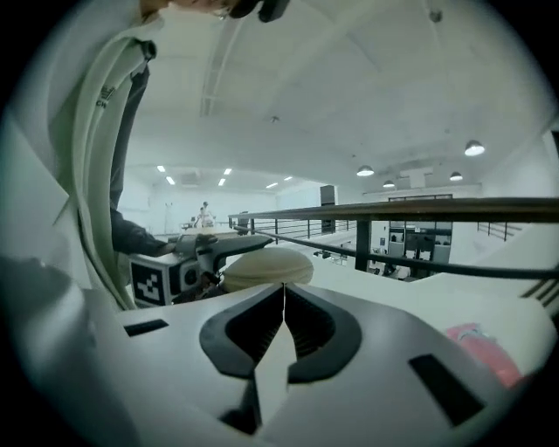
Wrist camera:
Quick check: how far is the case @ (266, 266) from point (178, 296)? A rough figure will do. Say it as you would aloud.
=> twelve centimetres
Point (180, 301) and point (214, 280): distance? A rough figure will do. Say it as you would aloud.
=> six centimetres
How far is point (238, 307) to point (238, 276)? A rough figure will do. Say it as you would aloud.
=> nine centimetres
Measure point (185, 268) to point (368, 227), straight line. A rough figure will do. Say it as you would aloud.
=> sixty-three centimetres
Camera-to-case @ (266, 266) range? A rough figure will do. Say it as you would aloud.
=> sixteen centimetres
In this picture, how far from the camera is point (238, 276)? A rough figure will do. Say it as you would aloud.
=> fifteen centimetres
